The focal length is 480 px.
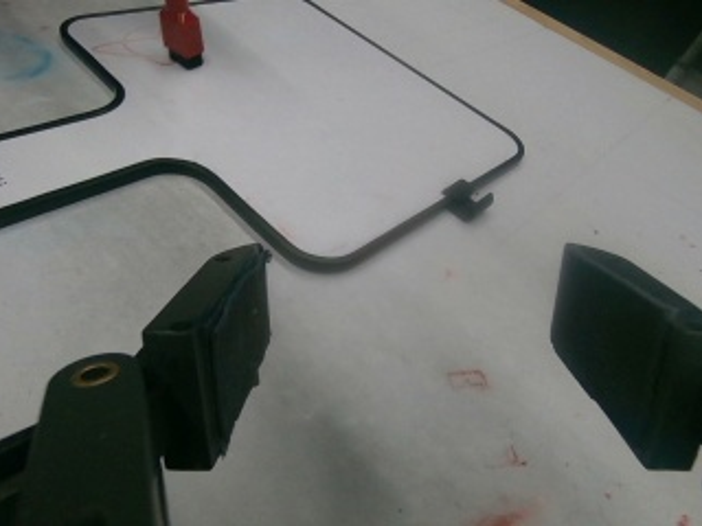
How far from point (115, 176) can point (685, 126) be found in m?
0.366

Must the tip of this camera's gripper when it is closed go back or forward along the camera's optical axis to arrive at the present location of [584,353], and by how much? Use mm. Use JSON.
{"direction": "back", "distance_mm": 20}

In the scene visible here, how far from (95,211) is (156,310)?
49 mm

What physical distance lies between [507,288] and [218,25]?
0.722ft

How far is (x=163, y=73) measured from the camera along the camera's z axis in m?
0.231

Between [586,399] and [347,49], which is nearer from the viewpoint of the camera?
[586,399]

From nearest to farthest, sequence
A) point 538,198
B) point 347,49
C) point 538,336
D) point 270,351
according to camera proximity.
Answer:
1. point 270,351
2. point 538,336
3. point 538,198
4. point 347,49

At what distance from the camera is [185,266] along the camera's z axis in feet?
0.534

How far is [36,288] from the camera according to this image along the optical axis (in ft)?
0.483

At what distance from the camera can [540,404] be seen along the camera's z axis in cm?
15.4

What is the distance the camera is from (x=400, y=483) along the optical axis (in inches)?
5.08

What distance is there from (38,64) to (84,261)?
0.407 ft

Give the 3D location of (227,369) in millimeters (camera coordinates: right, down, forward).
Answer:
(-20, 17, 77)

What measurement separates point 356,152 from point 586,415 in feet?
0.470

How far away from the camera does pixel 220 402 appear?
0.074 meters

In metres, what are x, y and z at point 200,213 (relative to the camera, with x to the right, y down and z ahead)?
(-0.056, -0.018, 0.180)

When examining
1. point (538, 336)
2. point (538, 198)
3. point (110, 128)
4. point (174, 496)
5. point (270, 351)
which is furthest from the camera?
point (538, 198)

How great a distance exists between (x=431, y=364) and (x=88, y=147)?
15.2 centimetres

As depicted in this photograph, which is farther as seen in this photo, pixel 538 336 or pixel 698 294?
pixel 698 294

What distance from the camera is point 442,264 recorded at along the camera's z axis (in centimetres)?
18.8

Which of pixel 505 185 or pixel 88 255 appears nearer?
pixel 88 255

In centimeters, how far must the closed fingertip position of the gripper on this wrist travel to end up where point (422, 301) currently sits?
6.3

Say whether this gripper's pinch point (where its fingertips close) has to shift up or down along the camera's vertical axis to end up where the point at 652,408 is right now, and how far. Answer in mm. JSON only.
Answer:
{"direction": "down", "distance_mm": 17}

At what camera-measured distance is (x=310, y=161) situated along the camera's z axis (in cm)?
20.9

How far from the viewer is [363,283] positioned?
17.3 cm

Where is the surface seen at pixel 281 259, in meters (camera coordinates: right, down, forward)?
(-0.025, -0.001, 0.173)

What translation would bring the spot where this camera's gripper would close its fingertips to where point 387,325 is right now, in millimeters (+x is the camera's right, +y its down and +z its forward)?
(-2, 15, 51)
